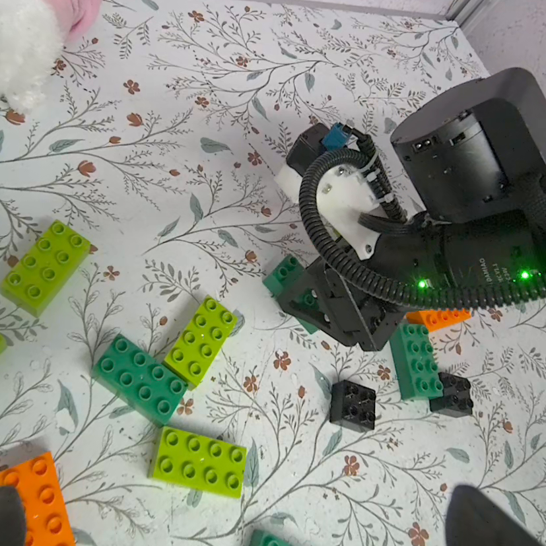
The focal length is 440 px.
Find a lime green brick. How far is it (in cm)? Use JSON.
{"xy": [45, 267], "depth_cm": 32.5}
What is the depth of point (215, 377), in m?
0.357
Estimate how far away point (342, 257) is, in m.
0.277
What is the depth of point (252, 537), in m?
0.319
